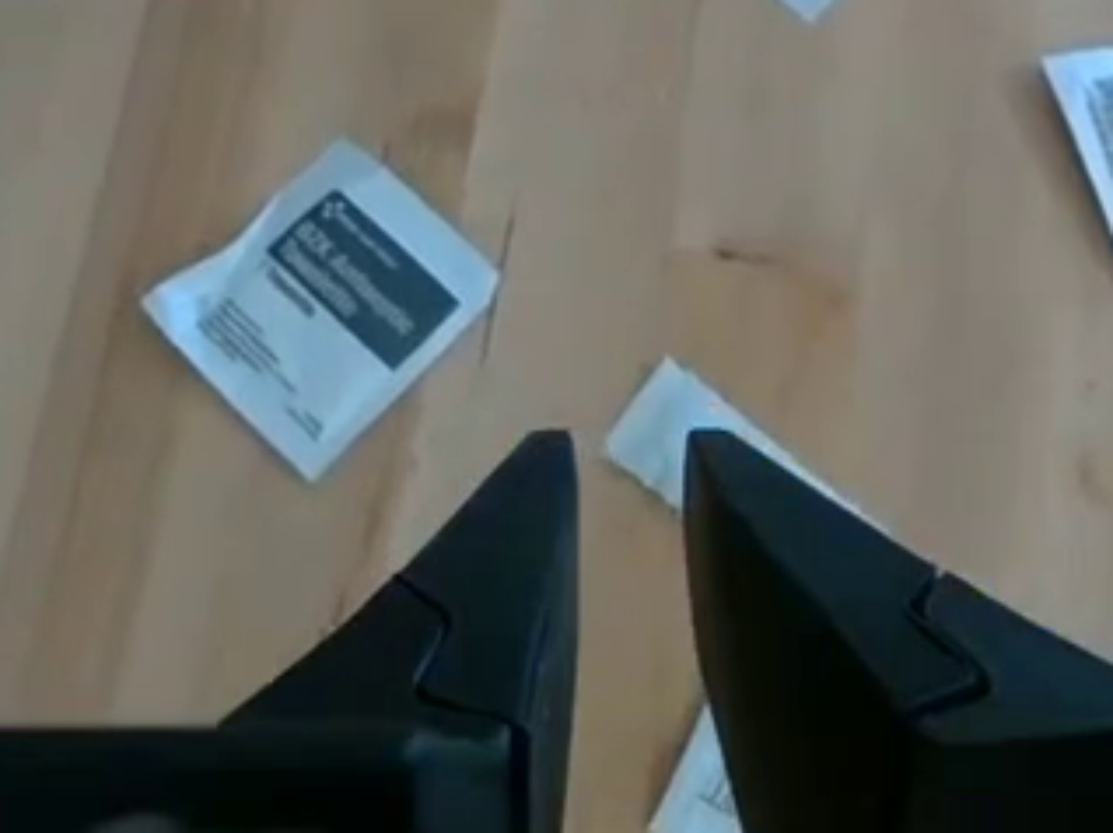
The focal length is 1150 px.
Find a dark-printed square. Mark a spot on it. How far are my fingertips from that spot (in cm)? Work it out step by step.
Where the fingertips would meet: pixel (657, 490), depth ≈ 10.9 cm
Dark-printed square: pixel (323, 295), depth ≈ 23.2 cm
Ahead = object depth − fingertip depth = 23.2 − 10.9 = 12.3 cm
Right of the fingertips ≈ -5.6 cm
Down from the fingertips ≈ -1.9 cm
Distance = √(ahead² + right² + down²) = √(12.3² + (-5.6)² + (-1.9)²) = 13.6 cm
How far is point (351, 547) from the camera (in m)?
0.22
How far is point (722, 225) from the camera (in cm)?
25.0
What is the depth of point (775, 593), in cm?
7.8
